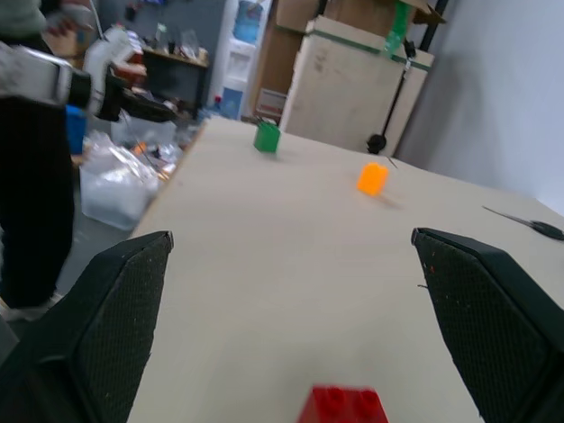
1. How much farther from the camera is the spot at (296, 103) than the spot at (451, 241)?
A) 37.0 centimeters
B) 123.1 centimeters
C) 20.3 centimeters
D) 67.5 centimeters
B) 123.1 centimeters
2. How much farther from the camera is the red cube near (342, 407) than the spot at (109, 331)?
A) 15.7 centimeters
B) 8.0 centimeters
B) 8.0 centimeters
3. How much farther from the camera is the spot at (332, 20) than the spot at (183, 220)?
A) 383.9 centimeters
B) 183.8 centimeters
C) 88.0 centimeters
C) 88.0 centimeters
4. How much farther from the camera is the spot at (322, 40) than the spot at (115, 282)?
A) 23.7 centimeters
B) 68.4 centimeters
C) 116.3 centimeters
D) 40.3 centimeters
C) 116.3 centimeters
5. How far apart are the red cube near (342, 407) and the spot at (322, 40) in real space, point to point?
A) 128.4 centimeters
B) 34.6 centimeters
C) 17.9 centimeters
D) 66.6 centimeters
A) 128.4 centimeters
6. What is the direct line distance between the spot at (183, 220) and the spot at (451, 241)?
A) 58.5 centimeters
B) 27.4 centimeters
B) 27.4 centimeters
